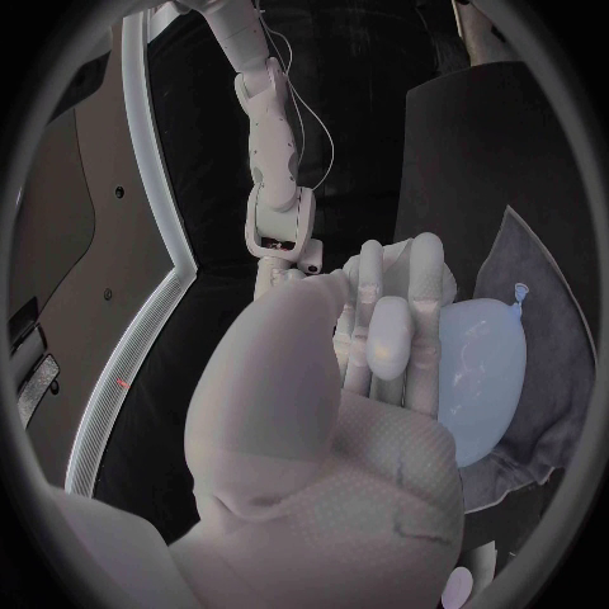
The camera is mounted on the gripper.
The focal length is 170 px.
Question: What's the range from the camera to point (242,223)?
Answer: 119.7cm.

